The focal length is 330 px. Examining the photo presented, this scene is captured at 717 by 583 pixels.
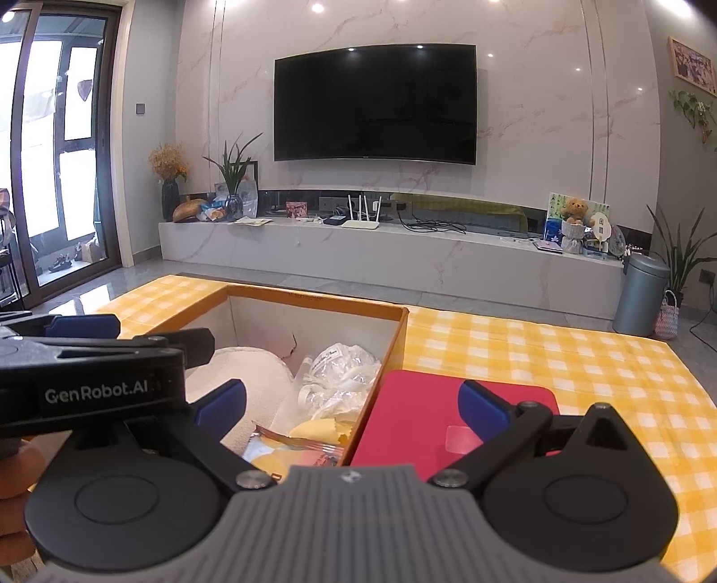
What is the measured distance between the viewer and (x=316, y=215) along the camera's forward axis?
2046mm

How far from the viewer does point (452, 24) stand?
134.0 centimetres

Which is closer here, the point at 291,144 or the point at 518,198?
the point at 518,198

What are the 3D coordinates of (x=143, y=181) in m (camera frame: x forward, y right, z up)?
(2.179, -1.689, 0.968)

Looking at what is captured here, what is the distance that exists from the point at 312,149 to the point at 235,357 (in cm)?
177.1

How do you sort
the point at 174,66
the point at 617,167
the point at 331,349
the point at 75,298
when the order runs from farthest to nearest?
1. the point at 174,66
2. the point at 75,298
3. the point at 617,167
4. the point at 331,349

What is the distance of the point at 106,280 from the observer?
6.500ft

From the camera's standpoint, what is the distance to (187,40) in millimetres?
1869

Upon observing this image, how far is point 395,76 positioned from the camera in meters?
1.494

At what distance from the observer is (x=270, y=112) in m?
1.901

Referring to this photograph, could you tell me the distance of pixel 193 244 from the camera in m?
2.194

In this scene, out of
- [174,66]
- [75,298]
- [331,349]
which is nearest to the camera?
[331,349]

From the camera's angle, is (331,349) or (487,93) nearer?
(331,349)

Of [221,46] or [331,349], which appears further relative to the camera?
[221,46]

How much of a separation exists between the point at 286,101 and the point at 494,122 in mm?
1211

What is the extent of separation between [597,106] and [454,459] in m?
2.036

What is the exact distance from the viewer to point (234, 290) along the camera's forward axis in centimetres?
37.2

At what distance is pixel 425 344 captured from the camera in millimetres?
477

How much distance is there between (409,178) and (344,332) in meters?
1.656

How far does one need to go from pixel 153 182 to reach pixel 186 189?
311 mm

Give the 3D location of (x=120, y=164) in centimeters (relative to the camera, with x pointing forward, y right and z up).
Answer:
(195.8, -179.8, 106.4)

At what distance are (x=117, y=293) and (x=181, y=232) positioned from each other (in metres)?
0.675

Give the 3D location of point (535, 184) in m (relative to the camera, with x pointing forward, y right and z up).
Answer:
(1.558, 0.984, 0.645)
